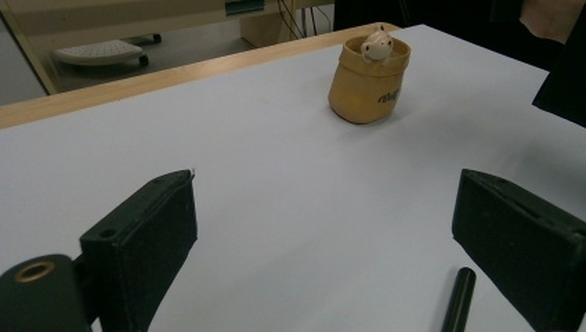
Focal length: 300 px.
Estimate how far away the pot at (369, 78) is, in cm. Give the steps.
Real span ≈ 7.4 cm
Opposite edges: (338, 65), (402, 83)
Span in the image = √((402 − 338)² + (83 − 65)²) = 66 px
Depth = focal length × real span / span in the image = 300 × 7.4 / 66 = 33.6 cm
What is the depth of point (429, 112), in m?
0.377
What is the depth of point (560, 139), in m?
0.349
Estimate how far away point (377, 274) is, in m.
0.214
